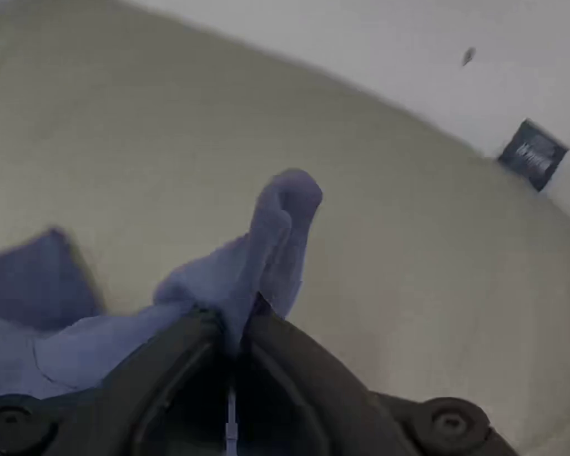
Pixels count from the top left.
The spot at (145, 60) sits 56.8 cm from the camera.
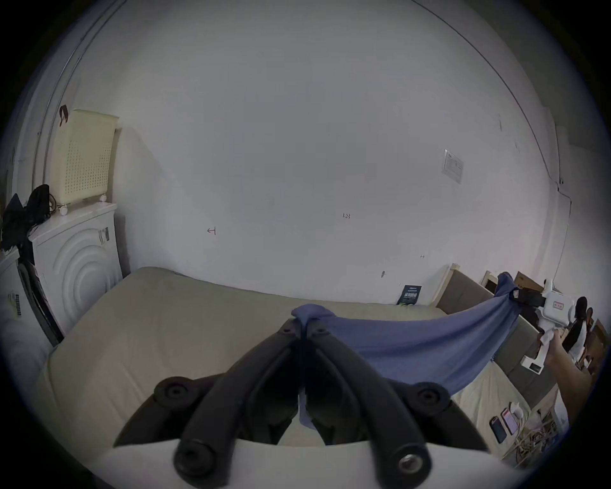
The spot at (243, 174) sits 74.5 cm from the camera.
